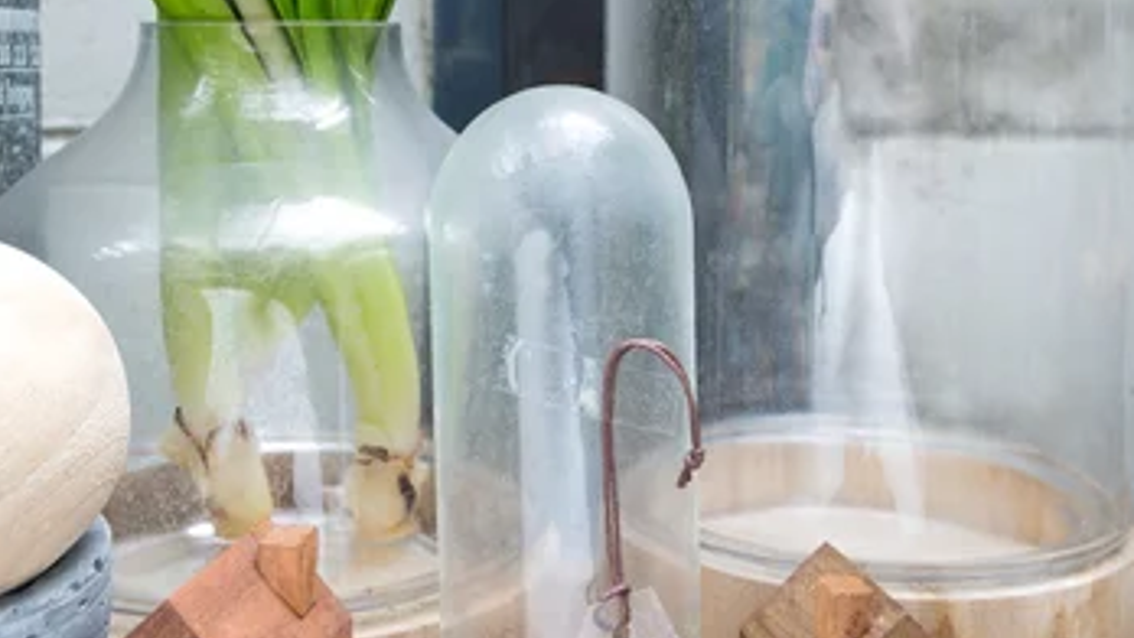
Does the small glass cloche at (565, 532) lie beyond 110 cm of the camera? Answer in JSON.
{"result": false}
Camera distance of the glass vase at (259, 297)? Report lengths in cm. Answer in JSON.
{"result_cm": 48.2}
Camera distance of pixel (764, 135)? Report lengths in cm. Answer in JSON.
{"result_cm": 57.7}
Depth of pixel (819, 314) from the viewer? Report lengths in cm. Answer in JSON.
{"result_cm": 58.2}
